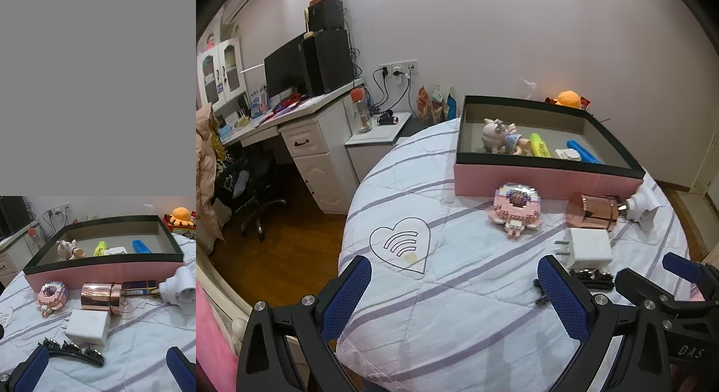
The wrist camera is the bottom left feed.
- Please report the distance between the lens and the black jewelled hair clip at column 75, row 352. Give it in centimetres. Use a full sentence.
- The z-distance from the camera to the black jewelled hair clip at column 75, row 352 is 16 centimetres.
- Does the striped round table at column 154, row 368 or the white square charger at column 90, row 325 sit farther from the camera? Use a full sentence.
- Out of the striped round table at column 154, row 368 and the white square charger at column 90, row 325, the one further from the camera is the white square charger.
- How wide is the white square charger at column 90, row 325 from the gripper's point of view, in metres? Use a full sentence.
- Edge to edge, the white square charger at column 90, row 325 spans 0.04 metres.
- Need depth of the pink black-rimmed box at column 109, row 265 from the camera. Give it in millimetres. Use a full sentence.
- The pink black-rimmed box at column 109, row 265 is at a depth of 202 millimetres.
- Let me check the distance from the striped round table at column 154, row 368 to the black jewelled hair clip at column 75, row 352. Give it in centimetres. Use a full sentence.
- Going straight from the striped round table at column 154, row 368 to the black jewelled hair clip at column 75, row 352 covers 9 centimetres.
